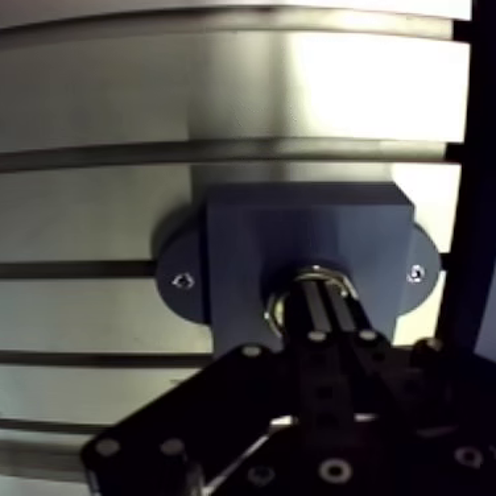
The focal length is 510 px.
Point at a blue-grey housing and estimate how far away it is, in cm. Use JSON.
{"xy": [247, 238], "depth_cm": 17.7}
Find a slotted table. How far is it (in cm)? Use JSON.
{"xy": [3, 144], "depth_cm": 18.4}
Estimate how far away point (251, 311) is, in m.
0.19
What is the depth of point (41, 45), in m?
0.17
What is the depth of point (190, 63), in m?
0.17
